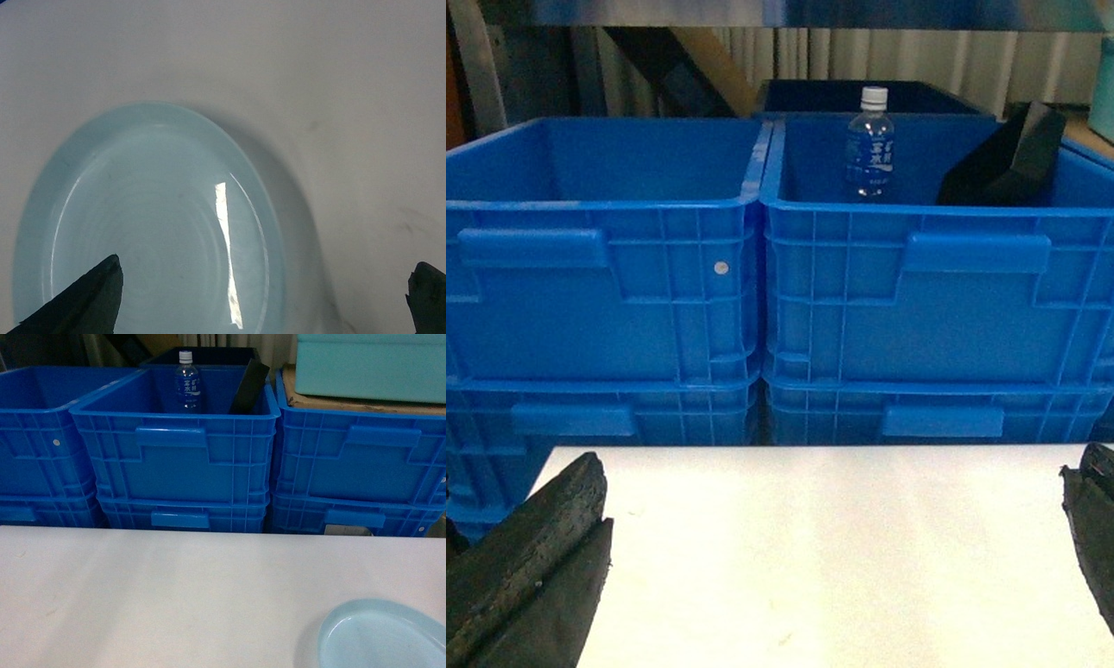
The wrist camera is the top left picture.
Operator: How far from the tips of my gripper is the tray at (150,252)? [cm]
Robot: 10.5 centimeters from the fingertips.
